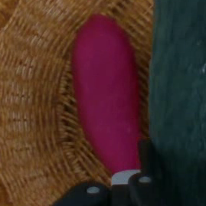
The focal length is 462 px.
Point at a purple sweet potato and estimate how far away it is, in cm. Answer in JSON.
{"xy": [105, 101], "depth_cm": 30.5}
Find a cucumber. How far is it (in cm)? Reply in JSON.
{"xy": [197, 67], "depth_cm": 16.4}
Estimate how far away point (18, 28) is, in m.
0.33
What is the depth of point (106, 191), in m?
0.15
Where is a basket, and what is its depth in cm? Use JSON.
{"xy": [12, 81], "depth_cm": 33.3}
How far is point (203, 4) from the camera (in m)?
0.16
